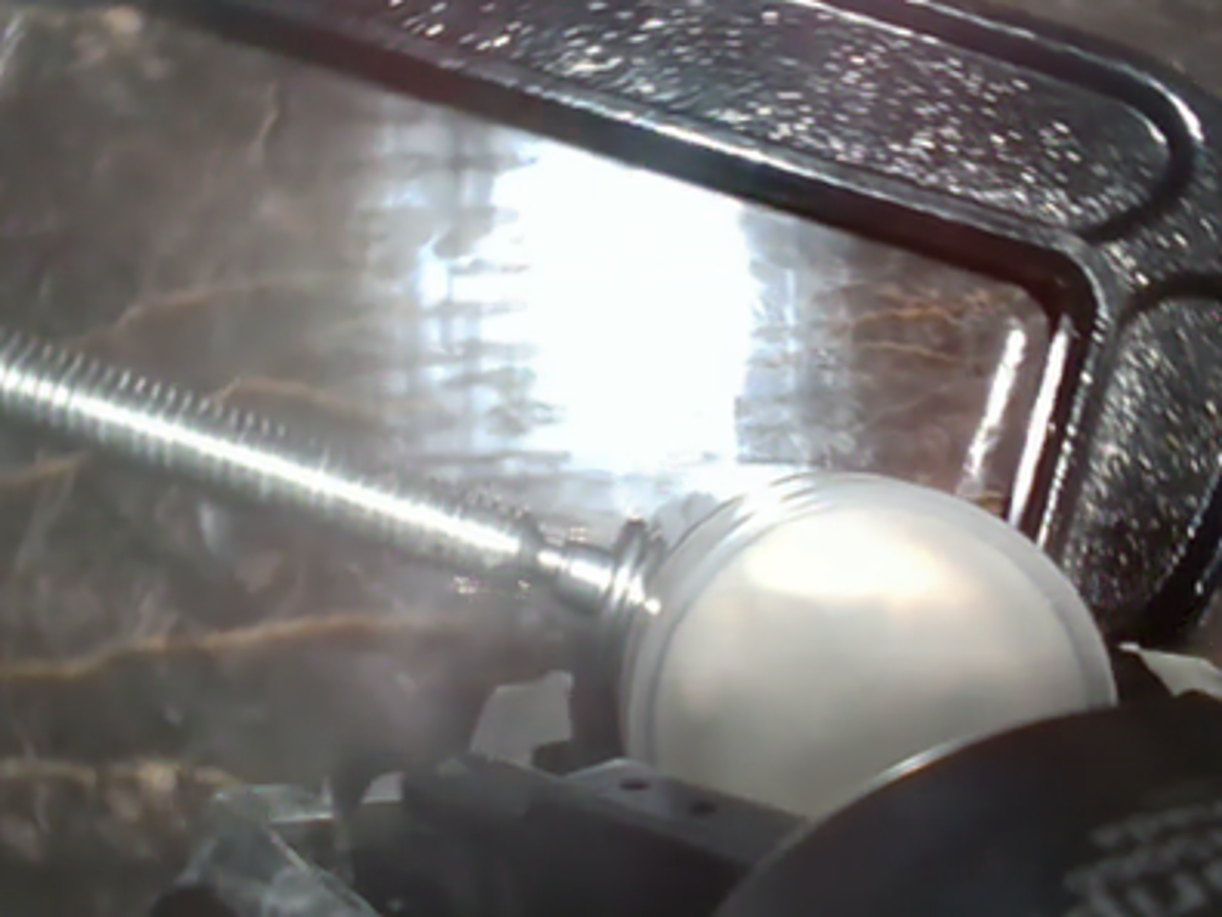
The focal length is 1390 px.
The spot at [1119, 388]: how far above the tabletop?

1.5 cm

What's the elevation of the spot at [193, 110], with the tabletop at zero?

0.0 cm

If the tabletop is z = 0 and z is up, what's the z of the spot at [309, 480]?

1.7 cm

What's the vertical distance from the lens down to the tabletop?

26.8 cm

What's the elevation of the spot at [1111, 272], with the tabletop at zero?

1.6 cm

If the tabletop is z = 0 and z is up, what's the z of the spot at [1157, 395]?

1.6 cm

